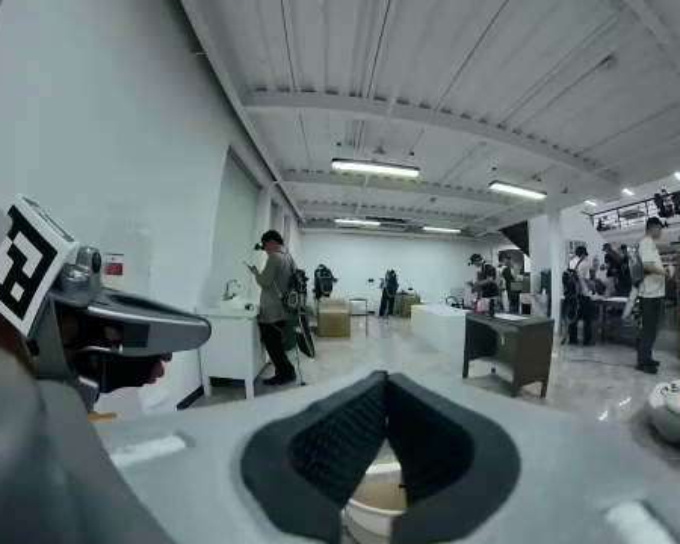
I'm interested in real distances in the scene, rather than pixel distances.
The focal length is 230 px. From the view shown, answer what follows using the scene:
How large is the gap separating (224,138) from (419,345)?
3.98 m

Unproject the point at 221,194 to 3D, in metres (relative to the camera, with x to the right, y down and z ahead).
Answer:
(-1.441, -0.904, 2.593)

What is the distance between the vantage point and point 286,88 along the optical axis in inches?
76.41

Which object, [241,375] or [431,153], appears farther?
[431,153]

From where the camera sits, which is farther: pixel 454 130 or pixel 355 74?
pixel 454 130

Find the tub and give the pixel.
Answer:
(374, 510)

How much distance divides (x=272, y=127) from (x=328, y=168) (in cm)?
128.1

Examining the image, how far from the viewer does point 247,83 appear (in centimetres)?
187.0

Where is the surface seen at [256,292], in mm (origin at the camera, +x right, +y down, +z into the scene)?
(-1375, 335, 3749)

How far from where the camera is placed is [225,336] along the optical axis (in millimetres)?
1987

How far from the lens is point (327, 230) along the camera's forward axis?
5336 mm

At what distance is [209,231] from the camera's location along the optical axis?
2160 mm

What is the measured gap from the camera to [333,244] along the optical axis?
17.514 feet

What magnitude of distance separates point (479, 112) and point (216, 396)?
3904mm

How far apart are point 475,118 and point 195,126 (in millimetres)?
2801

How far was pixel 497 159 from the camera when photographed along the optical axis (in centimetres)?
263.5

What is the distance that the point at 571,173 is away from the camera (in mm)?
2359
